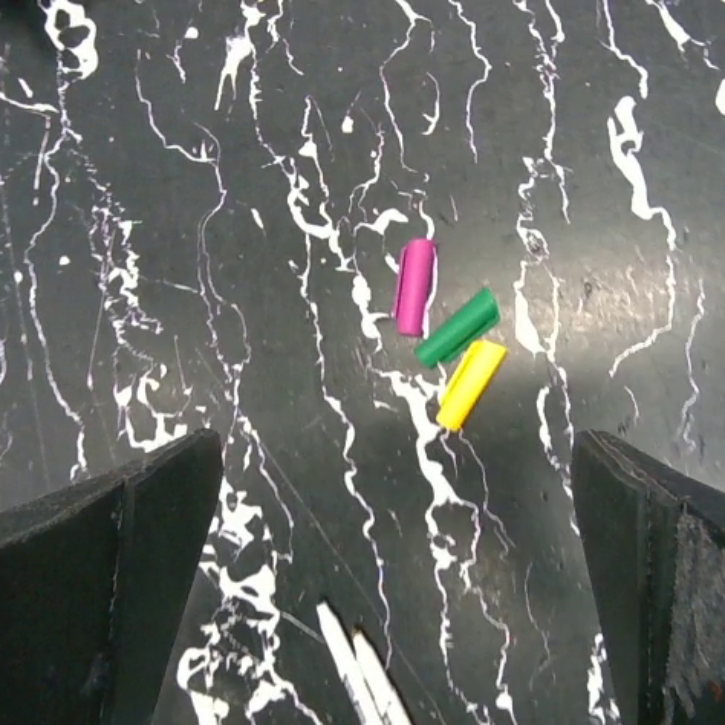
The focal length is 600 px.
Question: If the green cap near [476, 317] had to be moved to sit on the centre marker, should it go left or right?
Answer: Left.

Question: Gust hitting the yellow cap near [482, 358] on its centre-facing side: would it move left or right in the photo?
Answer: Right.

